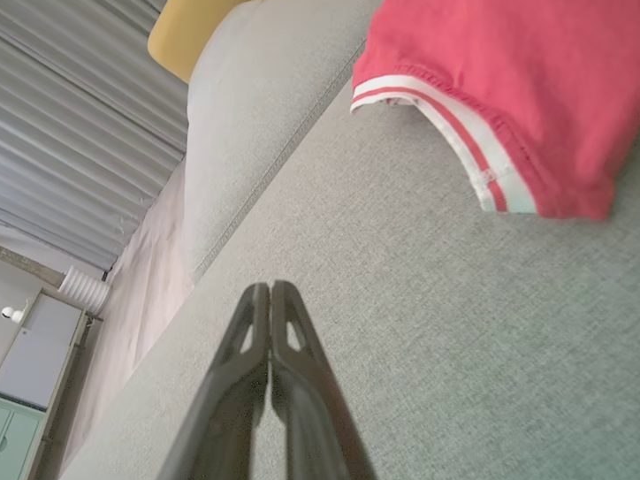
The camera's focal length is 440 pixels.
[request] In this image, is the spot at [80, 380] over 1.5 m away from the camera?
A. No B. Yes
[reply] B. Yes
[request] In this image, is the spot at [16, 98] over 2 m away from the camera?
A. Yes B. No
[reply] A. Yes
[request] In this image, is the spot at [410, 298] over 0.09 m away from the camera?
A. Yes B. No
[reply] A. Yes
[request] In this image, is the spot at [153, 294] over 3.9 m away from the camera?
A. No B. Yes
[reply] A. No
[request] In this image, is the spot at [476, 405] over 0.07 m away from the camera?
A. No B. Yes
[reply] B. Yes
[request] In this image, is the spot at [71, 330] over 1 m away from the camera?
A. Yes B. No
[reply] A. Yes
